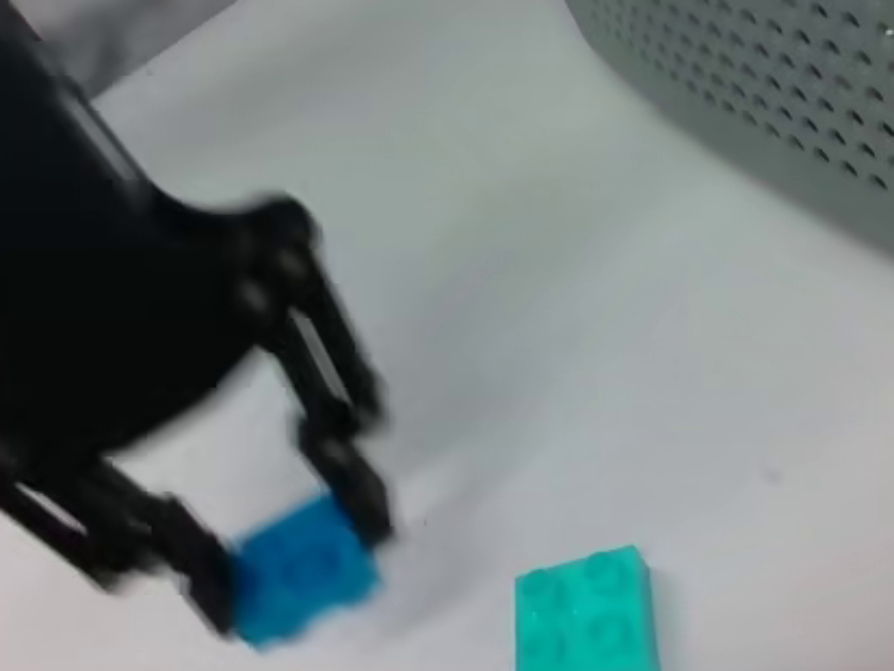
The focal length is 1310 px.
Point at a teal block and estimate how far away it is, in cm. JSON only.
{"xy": [585, 613], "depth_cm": 30.2}
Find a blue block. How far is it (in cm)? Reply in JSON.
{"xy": [301, 566], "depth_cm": 30.7}
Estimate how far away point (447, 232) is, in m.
0.47
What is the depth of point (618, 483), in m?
0.34
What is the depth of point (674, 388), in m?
0.36
